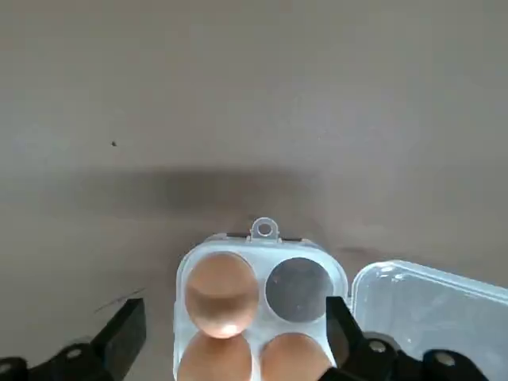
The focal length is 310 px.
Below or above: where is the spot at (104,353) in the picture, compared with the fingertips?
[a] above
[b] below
b
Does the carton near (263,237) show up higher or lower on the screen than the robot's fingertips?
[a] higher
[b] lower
a
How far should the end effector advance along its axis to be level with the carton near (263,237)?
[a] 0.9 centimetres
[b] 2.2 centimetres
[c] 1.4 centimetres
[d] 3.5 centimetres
d
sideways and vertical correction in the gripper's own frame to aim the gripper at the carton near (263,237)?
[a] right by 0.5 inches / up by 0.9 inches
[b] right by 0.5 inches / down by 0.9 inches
a
